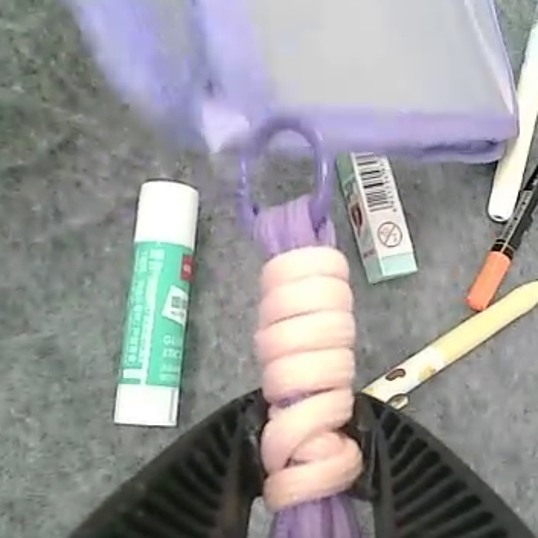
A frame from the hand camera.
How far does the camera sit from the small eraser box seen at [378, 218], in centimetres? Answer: The small eraser box seen at [378, 218] sits about 26.2 centimetres away.
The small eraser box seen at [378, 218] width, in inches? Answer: Looks like 0.8 inches.
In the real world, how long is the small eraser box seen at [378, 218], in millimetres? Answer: I'd guess 49 millimetres.
